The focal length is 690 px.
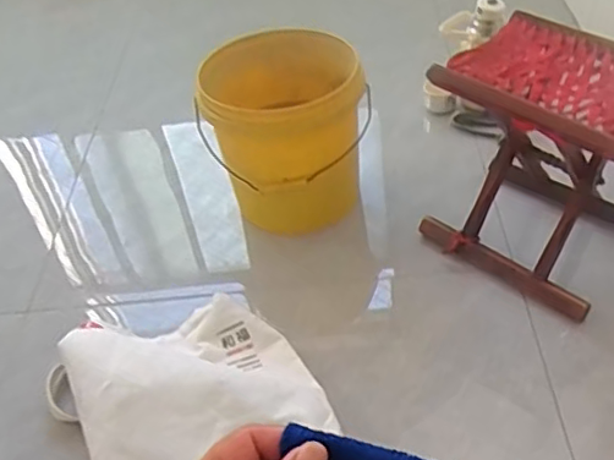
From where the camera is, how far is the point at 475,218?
1093 mm

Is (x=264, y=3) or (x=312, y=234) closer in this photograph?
(x=312, y=234)

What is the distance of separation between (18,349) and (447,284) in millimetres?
682

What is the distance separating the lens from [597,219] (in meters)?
1.200

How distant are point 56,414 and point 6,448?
0.074m

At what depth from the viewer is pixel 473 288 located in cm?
106.0

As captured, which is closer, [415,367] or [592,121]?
[592,121]

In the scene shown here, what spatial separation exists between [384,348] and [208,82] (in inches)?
19.91

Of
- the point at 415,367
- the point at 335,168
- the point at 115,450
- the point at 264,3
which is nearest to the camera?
the point at 115,450

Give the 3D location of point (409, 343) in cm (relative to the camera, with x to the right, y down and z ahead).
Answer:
(15.4, 17.0, 101.2)

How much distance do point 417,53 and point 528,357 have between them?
896mm

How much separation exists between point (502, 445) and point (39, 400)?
0.631 m

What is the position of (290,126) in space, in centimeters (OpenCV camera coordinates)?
(-2.3, -15.3, 103.8)

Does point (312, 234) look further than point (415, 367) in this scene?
Yes

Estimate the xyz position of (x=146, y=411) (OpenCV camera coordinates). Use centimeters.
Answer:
(-18.9, 21.6, 81.9)

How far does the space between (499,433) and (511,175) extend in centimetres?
48.3

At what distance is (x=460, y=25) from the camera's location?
136.2 cm

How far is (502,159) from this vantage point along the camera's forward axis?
1061mm

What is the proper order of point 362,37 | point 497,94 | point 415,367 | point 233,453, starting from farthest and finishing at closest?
point 362,37, point 415,367, point 497,94, point 233,453

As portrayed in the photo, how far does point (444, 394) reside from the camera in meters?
0.942

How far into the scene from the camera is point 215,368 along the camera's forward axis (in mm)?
862

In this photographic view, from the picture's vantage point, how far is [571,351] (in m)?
0.960

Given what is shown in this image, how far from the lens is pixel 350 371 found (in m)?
0.968
